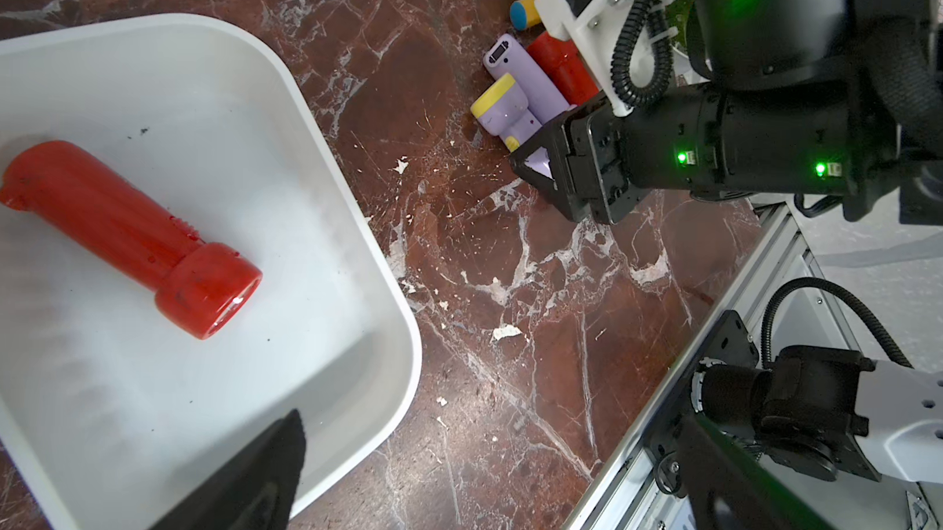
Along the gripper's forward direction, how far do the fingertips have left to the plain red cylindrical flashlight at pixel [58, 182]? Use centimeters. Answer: ~12.0 cm
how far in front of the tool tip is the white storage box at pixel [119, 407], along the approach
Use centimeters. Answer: ~8.4 cm
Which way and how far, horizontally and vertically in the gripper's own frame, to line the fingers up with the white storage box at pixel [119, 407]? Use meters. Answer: 0.204 m left and 0.097 m down
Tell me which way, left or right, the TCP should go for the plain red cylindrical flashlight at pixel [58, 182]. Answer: left
